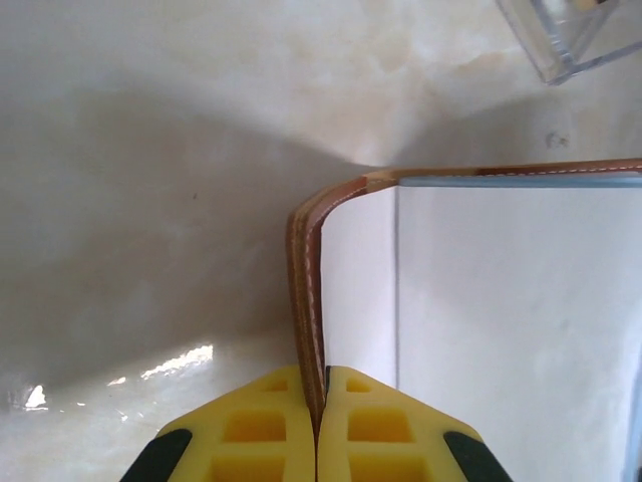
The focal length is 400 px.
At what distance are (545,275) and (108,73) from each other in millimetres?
110

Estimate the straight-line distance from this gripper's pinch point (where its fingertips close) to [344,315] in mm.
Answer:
25

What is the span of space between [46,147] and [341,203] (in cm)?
7.2

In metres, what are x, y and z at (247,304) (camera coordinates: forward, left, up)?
(0.114, 0.019, -0.017)

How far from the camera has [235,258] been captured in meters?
0.110

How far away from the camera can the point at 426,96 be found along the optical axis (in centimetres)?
12.6

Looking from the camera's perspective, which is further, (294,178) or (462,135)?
(462,135)

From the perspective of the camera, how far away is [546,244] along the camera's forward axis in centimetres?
9.0

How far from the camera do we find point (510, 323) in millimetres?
101

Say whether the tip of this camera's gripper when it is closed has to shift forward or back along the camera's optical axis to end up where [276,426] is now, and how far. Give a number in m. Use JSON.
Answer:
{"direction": "back", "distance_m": 0.023}

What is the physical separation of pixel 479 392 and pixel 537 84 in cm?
11.3

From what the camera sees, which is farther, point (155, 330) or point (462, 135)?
point (462, 135)

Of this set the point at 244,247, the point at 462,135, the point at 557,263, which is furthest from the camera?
the point at 462,135

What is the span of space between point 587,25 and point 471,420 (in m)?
0.152

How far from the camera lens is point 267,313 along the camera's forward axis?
0.118m

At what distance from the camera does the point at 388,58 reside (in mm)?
117

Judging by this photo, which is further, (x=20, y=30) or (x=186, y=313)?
(x=186, y=313)

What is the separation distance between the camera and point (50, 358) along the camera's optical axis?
0.095 metres

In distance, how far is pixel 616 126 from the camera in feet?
0.560

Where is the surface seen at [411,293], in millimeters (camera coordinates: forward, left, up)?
(122, -30, -15)

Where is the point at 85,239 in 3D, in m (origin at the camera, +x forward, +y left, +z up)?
(0.093, 0.054, 0.001)

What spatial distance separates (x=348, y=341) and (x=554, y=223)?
62 millimetres

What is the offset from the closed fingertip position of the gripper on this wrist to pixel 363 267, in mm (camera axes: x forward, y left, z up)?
(23, -14, 27)

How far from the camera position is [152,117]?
9.4 centimetres

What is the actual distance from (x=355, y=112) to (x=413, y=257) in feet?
0.152

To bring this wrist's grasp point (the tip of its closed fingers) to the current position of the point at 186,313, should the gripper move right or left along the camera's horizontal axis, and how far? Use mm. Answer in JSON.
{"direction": "left", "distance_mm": 36}

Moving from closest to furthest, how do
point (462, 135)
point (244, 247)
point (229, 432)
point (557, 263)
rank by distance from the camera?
1. point (229, 432)
2. point (557, 263)
3. point (244, 247)
4. point (462, 135)
